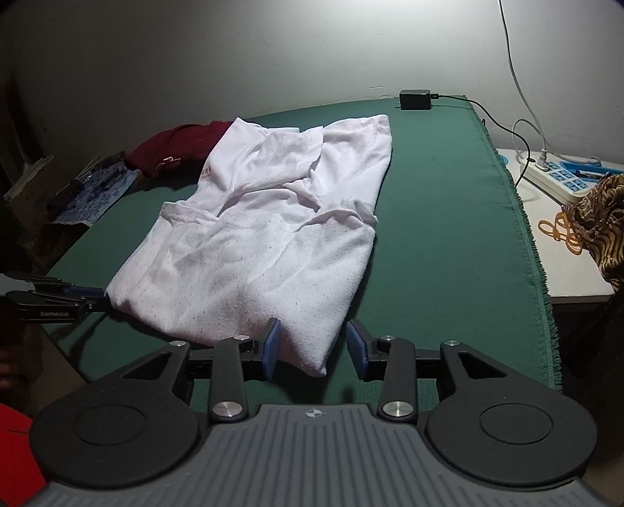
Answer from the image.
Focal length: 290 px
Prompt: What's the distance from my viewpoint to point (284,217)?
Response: 32.1 centimetres.

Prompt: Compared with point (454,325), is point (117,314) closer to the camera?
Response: Nope.

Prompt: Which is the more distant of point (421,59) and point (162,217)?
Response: Point (421,59).

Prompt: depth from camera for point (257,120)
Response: 75.8 centimetres.

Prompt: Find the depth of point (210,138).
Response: 49.1 centimetres.

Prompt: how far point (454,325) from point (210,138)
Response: 50.5 centimetres.

